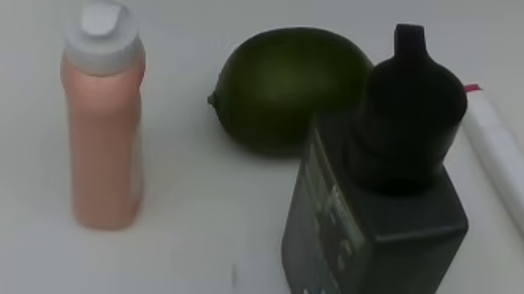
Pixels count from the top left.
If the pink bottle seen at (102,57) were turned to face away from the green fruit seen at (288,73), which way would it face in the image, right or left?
Left.
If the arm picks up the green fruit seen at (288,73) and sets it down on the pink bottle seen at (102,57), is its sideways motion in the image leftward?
Yes.
